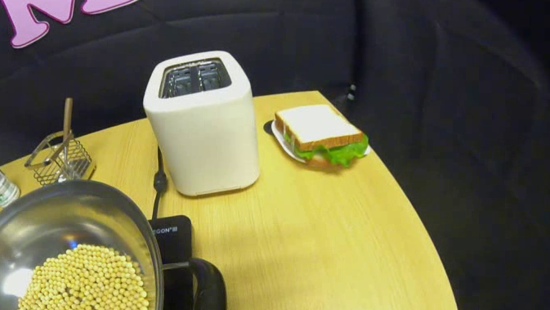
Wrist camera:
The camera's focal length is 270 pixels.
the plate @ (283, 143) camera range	0.447 m.
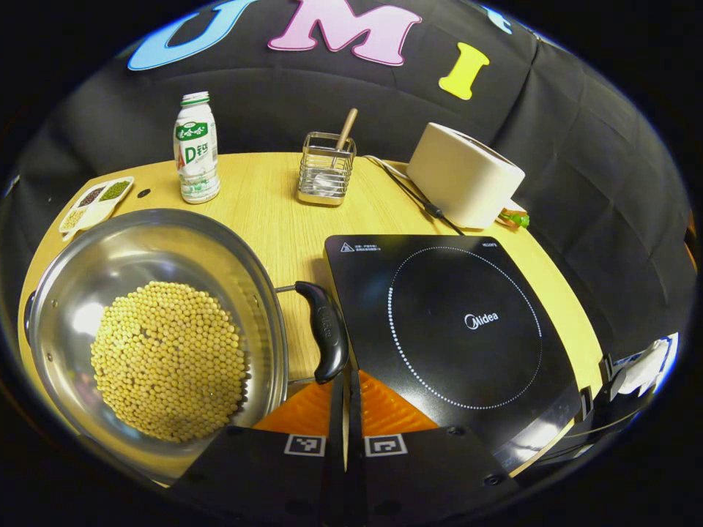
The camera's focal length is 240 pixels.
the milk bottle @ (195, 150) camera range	0.232 m.
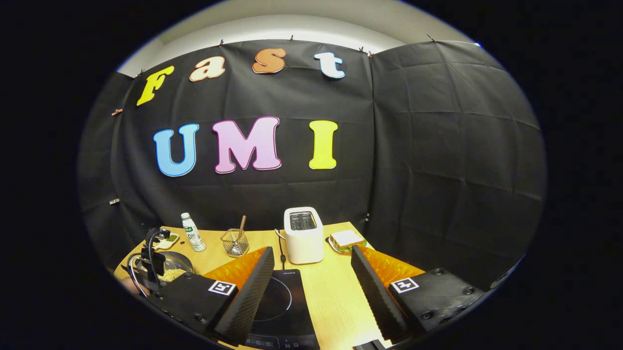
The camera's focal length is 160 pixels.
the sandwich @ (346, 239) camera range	0.577 m.
